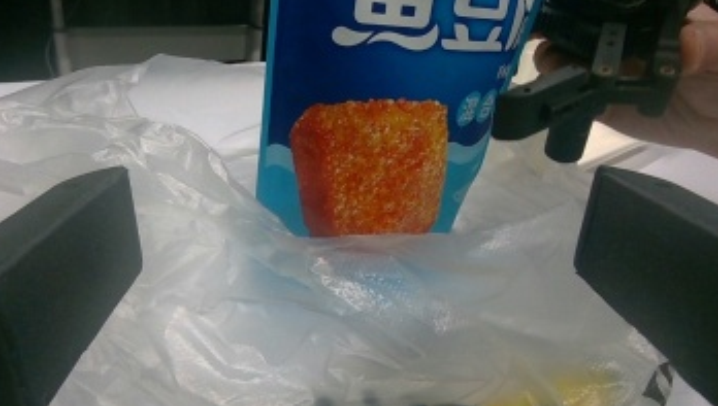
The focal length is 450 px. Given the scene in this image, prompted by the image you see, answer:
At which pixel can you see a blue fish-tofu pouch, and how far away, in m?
[397, 97], 0.184 m

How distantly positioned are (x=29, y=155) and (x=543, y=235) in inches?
5.98

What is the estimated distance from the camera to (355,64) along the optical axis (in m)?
0.169

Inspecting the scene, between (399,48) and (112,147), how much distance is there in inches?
4.27

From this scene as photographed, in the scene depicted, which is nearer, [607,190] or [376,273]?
[607,190]

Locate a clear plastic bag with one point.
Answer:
(147, 198)

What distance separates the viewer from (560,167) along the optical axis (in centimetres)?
33.4

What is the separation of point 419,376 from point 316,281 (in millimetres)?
45

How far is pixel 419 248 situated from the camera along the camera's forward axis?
12.4 centimetres

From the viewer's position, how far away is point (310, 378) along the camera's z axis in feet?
0.393

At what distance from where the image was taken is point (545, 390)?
0.490 feet

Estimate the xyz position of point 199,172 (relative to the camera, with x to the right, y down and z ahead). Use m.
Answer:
(-0.047, -0.009, 0.127)

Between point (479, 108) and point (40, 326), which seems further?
point (479, 108)

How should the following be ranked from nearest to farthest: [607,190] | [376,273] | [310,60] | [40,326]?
1. [40,326]
2. [607,190]
3. [376,273]
4. [310,60]

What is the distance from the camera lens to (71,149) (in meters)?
0.121

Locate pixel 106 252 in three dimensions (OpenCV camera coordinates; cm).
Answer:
(-4.3, 0.9, 7.4)

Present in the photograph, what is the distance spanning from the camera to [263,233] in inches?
4.65

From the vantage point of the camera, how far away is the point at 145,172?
0.120 m

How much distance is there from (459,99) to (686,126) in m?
0.165
